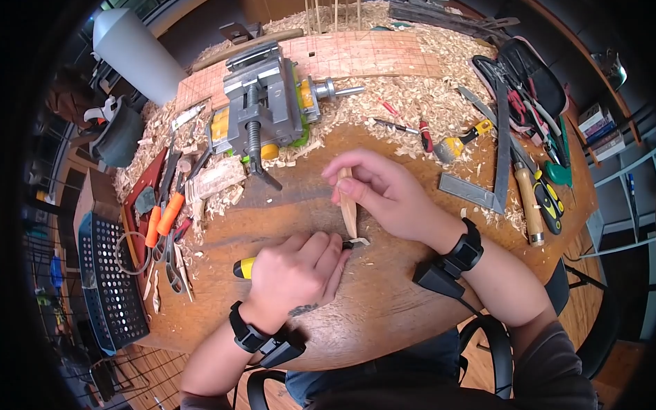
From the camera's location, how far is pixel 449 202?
27.5 centimetres

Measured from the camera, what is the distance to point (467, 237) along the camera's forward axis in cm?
20.2

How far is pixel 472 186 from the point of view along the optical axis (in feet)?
0.878

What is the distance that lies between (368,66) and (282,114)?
0.209 metres

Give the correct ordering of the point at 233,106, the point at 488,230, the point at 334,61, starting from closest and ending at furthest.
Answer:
the point at 233,106 < the point at 488,230 < the point at 334,61

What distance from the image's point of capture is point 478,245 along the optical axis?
19.7cm

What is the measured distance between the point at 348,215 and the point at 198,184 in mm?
246

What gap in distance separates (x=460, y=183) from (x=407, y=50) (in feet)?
0.880

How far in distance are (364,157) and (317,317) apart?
21.5cm

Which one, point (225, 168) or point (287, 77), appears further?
point (225, 168)

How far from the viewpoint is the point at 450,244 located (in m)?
0.206

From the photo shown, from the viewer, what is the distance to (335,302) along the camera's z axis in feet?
0.877

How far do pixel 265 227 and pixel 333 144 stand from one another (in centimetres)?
15.8

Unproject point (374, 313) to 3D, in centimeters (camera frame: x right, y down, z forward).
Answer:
(6.1, 14.6, 25.7)

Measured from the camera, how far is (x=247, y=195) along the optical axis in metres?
0.315

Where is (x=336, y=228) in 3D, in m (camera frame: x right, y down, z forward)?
(0.011, 0.031, 0.288)

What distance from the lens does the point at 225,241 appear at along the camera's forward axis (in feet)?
0.993

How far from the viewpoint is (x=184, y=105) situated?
343 millimetres

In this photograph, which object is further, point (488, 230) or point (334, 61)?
point (334, 61)

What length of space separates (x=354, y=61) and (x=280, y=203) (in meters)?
0.277

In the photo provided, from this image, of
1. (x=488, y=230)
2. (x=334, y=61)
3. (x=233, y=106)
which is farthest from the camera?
(x=334, y=61)

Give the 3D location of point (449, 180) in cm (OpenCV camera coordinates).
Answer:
(17.5, -3.8, 27.4)

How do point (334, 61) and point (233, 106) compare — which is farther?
point (334, 61)
